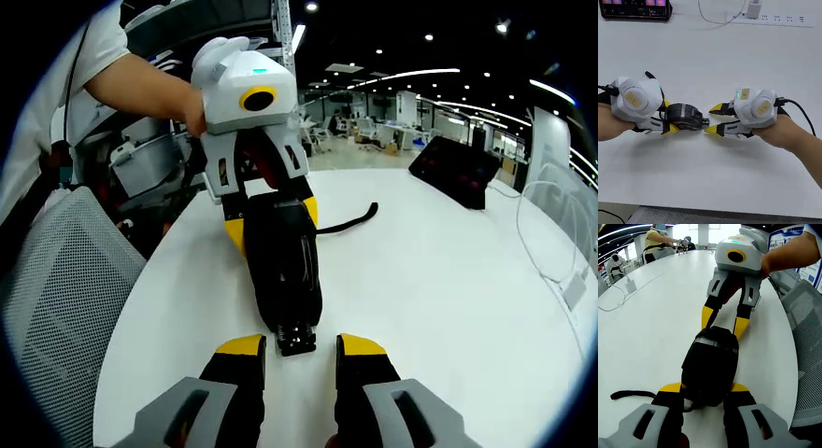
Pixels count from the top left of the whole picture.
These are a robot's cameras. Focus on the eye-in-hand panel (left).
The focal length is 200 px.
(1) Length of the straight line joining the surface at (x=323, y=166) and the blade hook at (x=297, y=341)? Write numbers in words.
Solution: Two hundred ninety-eight centimetres.
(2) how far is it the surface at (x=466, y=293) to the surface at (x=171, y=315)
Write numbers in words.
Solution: Twenty-nine centimetres.
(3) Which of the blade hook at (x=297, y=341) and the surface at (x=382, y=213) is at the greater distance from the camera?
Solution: The surface at (x=382, y=213).
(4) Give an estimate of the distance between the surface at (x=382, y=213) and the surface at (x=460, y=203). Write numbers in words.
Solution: Twenty centimetres.
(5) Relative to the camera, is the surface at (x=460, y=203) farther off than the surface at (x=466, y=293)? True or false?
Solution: True.
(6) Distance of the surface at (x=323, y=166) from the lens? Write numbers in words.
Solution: Two hundred eighty-six centimetres.
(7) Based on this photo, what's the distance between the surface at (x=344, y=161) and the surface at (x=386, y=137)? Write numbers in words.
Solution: One hundred forty-nine centimetres.
